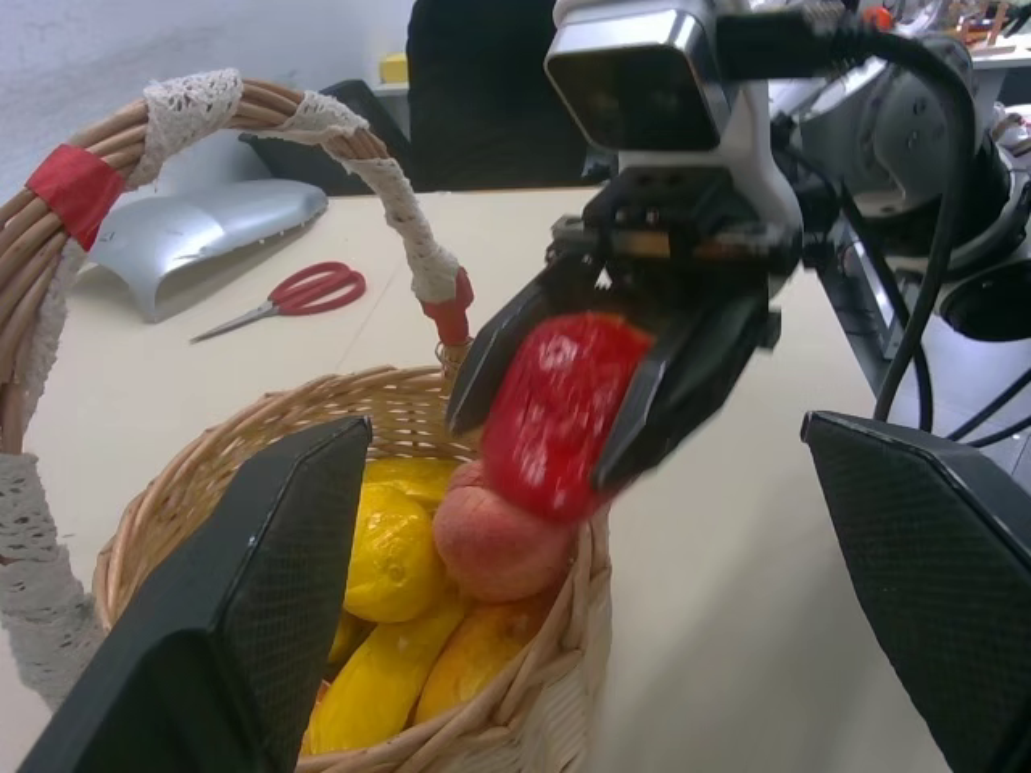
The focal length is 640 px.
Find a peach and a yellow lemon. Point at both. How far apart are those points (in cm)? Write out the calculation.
Peach: at (503, 554), depth ≈ 22.4 cm
Yellow lemon: at (395, 575), depth ≈ 24.4 cm
Difference across the image ≈ 4.4 cm
Depth difference = 24.4 − 22.4 = 2.0 cm
Straight-line distance = √(difference across the image² + depth difference²) = √(4.4² + 2.0²) = 4.8 cm
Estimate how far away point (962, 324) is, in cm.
30.5
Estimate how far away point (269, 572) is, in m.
0.06
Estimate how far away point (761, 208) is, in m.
0.17
